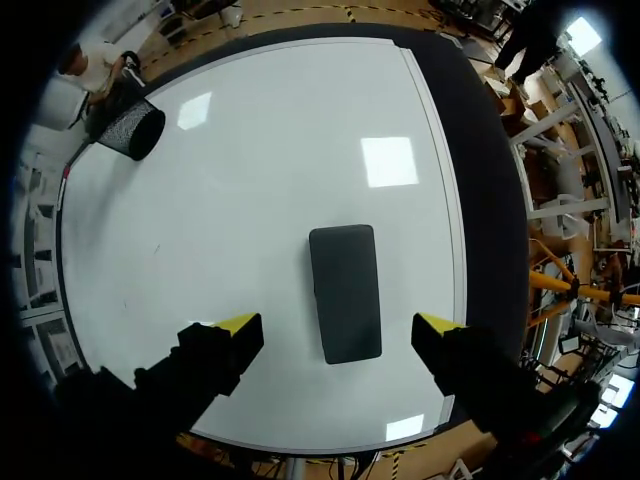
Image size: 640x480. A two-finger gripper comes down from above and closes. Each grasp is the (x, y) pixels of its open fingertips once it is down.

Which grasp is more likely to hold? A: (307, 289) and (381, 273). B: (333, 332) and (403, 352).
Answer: A

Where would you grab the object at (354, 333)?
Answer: [[304, 294], [384, 286]]

